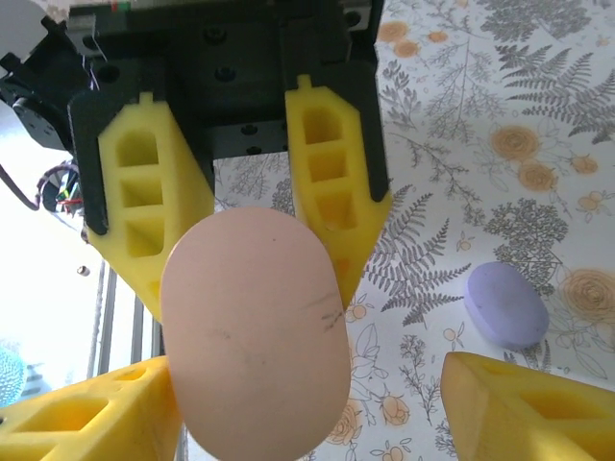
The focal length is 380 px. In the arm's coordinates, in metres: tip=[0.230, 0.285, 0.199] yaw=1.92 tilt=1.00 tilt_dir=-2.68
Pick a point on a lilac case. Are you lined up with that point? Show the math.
Lilac case: at (506, 303)
Going straight down, the gripper lands at: (315, 373)
Error right in the picture ≈ 0.102 m
Error up in the picture ≈ 0.066 m
Picture right, in the arm's axes = (cos(yaw), sin(yaw)) = (cos(1.92), sin(1.92)) = (-0.342, 0.940)
Picture up, in the arm's axes = (-sin(yaw), cos(yaw)) = (-0.940, -0.342)
Move = error right * picture right + error up * picture up = 0.102 * (-0.342, 0.940) + 0.066 * (-0.940, -0.342) = (-0.097, 0.073) m
Target = tip + move = (0.230, 0.285) + (-0.097, 0.073) = (0.133, 0.358) m
Length of the move = sqrt((-0.097)^2 + 0.073^2) = 0.121 m
Lined up (within 0.02 m)? 0.121 >= 0.02, so no
